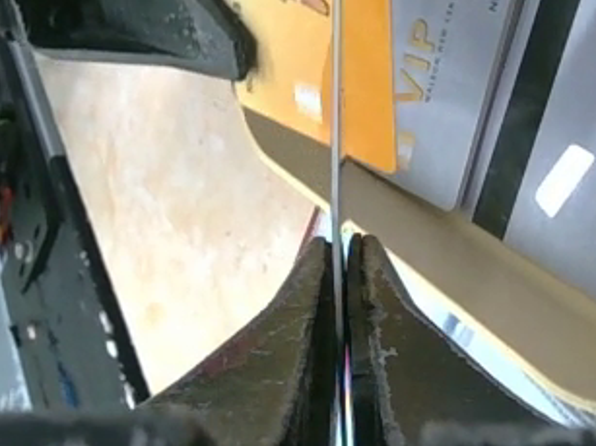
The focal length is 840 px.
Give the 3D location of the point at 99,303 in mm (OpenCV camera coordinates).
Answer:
(-107, 43, 475)

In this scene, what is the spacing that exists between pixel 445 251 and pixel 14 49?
46.9cm

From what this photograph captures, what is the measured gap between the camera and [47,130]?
54.7cm

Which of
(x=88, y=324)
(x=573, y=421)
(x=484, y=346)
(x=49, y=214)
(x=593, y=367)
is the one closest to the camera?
(x=593, y=367)

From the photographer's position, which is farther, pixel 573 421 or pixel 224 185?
pixel 224 185

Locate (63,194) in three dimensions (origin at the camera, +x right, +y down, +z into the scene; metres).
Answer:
(-0.141, -0.018, 0.524)

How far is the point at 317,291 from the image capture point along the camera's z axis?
0.12m

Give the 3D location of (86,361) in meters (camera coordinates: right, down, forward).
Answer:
(-0.116, 0.075, 0.486)

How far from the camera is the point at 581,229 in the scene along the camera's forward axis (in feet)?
0.67

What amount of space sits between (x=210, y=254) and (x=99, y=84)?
0.521 ft

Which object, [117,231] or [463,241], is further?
[117,231]

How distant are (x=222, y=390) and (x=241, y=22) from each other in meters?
0.13

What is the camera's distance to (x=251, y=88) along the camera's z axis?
0.21 meters

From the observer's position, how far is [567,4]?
0.675ft

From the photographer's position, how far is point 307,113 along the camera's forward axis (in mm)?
191

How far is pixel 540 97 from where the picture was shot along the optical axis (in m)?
0.21

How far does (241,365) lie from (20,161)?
1.661 ft

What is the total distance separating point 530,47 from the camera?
8.48 inches

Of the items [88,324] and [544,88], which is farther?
[88,324]

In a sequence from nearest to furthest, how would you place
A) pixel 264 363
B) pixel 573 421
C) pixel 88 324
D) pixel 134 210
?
1. pixel 264 363
2. pixel 573 421
3. pixel 134 210
4. pixel 88 324

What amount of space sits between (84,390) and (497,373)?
318 mm

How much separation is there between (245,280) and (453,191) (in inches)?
5.45

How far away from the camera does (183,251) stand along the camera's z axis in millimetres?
397
